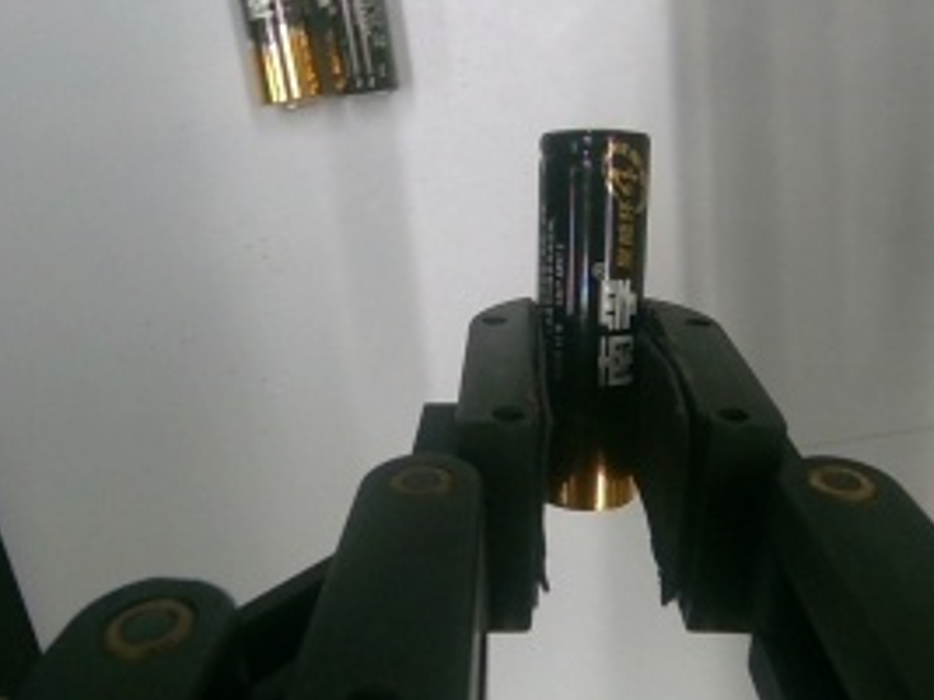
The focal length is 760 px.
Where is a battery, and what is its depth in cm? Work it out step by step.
Location: (592, 162)
Opposite edges: (594, 131), (594, 509)
Size in pixels = 509 − 131 = 378 px
True size ≈ 4.8 cm
Distance = focal length × true size ÷ size in pixels = 760 × 4.8 ÷ 378 = 9.7 cm
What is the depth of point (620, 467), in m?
0.099
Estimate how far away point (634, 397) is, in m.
0.099
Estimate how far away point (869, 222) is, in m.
0.189
